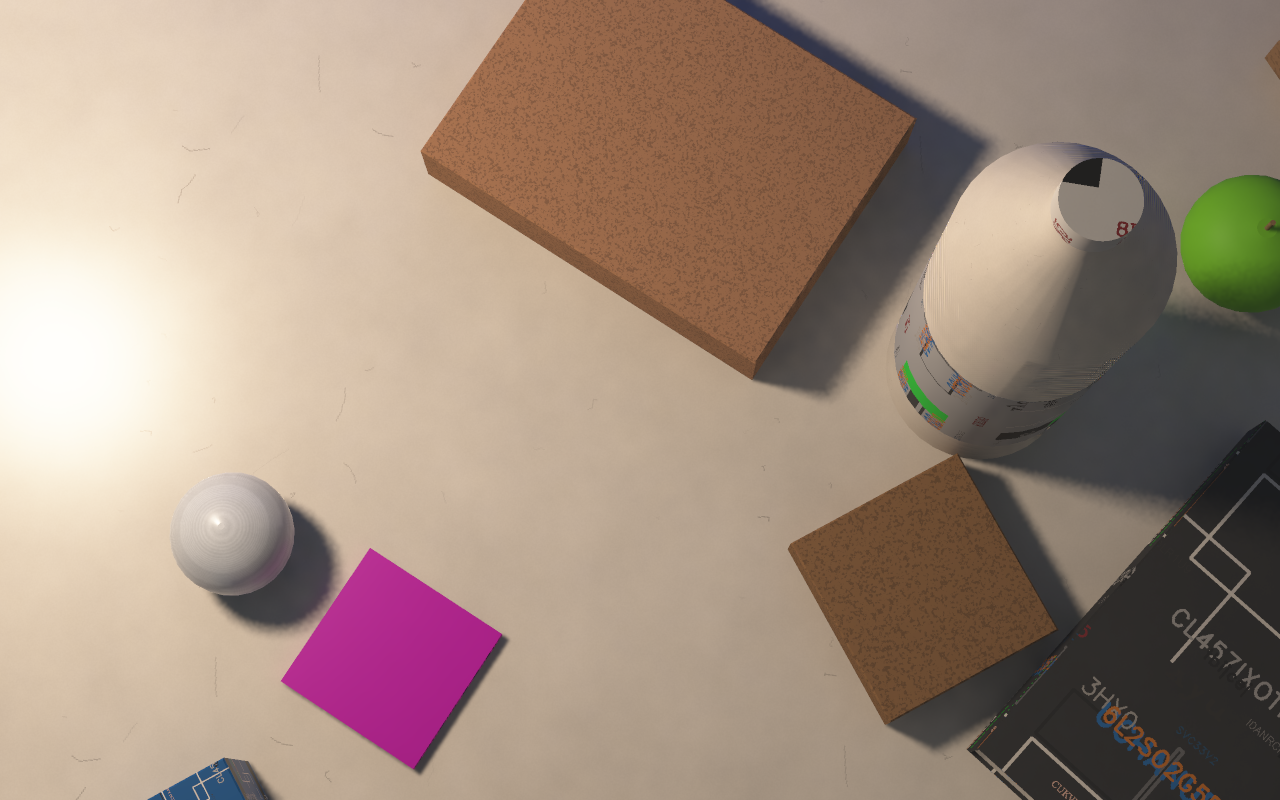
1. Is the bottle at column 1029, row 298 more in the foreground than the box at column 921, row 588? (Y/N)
Y
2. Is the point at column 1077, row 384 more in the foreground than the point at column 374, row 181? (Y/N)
Y
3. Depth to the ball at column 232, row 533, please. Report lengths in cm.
approximately 105.7 cm
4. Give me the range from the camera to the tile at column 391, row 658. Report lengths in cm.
approximately 109.7 cm
